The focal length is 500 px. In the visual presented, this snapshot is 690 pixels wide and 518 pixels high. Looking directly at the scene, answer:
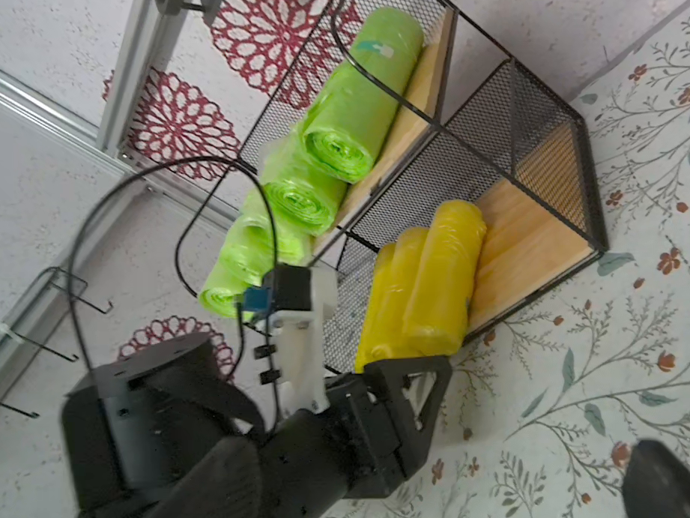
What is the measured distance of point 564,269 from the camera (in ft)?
1.183

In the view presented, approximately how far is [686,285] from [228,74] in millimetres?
601

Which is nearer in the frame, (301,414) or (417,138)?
(417,138)

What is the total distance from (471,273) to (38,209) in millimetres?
667

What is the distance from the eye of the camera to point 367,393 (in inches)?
13.02

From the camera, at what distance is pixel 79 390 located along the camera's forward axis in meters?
0.292

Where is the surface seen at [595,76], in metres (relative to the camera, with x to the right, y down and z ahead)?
(0.275, -0.187, 0.495)

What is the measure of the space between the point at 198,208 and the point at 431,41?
2.028 feet

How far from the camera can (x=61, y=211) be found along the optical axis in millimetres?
833

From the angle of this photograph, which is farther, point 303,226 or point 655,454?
point 303,226

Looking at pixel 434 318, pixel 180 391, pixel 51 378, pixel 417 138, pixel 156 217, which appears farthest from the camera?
pixel 156 217

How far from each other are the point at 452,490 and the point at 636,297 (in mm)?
193

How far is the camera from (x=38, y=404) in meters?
0.749

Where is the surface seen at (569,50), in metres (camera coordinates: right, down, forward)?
(0.244, -0.211, 0.492)

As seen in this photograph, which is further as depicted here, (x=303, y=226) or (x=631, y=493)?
(x=303, y=226)

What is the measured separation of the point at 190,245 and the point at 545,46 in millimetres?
640

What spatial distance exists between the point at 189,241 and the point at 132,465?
2.112 ft

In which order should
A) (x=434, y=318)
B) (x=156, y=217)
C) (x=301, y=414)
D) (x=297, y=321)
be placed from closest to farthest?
(x=301, y=414)
(x=297, y=321)
(x=434, y=318)
(x=156, y=217)

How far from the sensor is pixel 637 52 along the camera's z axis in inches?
15.97

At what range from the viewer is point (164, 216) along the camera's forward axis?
0.891 metres

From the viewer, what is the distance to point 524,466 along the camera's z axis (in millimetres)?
333

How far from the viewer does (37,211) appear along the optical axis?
0.820 metres

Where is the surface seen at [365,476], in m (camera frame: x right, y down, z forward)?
(0.017, 0.123, 0.334)
